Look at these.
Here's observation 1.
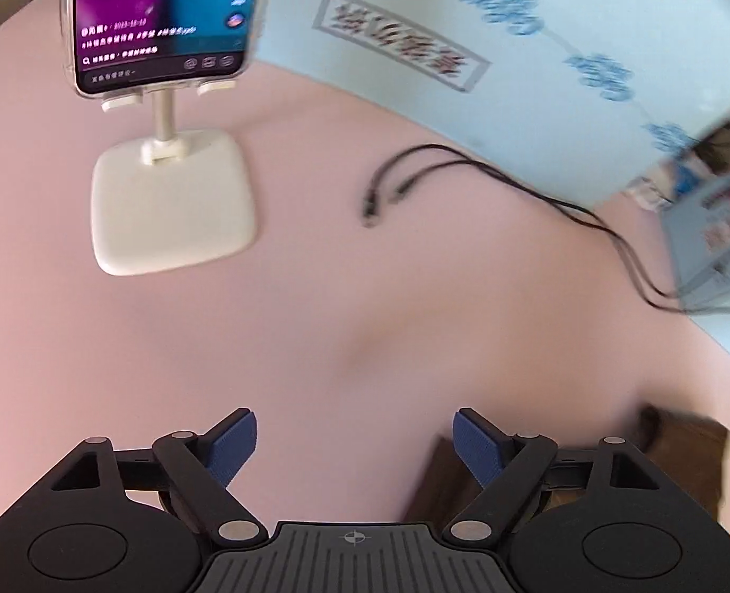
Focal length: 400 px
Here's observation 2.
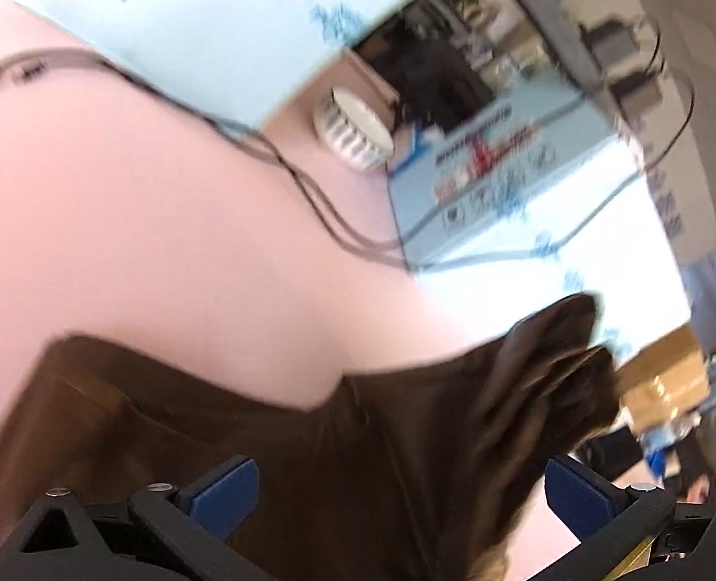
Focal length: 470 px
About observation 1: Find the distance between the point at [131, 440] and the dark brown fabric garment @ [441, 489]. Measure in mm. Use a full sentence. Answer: A straight line from the point at [131, 440] to the dark brown fabric garment @ [441, 489] would be 163 mm long.
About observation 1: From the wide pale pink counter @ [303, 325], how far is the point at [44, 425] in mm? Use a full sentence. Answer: Measured in 3D, the distance from the wide pale pink counter @ [303, 325] to the point at [44, 425] is 147 mm.
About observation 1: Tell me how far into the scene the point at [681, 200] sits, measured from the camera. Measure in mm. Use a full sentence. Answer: The point at [681, 200] has a depth from the camera of 422 mm.
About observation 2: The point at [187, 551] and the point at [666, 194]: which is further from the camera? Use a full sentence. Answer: Between the point at [187, 551] and the point at [666, 194], the greater distance from the camera belongs to the point at [666, 194].
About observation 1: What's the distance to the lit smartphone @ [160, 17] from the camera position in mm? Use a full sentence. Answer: The camera is separated from the lit smartphone @ [160, 17] by 106 mm.
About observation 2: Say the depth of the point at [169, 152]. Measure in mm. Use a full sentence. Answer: The distance from the camera to the point at [169, 152] is 318 mm.
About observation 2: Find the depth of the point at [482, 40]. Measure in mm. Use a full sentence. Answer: In camera coordinates, the point at [482, 40] has a depth of 3308 mm.
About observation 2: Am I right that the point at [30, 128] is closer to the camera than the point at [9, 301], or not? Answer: Nope.
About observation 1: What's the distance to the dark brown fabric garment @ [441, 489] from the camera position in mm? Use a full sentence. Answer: Measured from the camera, the dark brown fabric garment @ [441, 489] is 197 mm away.
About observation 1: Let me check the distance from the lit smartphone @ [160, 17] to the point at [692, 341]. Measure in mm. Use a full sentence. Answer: In the real scene, the lit smartphone @ [160, 17] and the point at [692, 341] are separated by 586 mm, point to point.
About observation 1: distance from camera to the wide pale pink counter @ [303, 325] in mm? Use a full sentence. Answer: The depth of the wide pale pink counter @ [303, 325] is 206 mm.
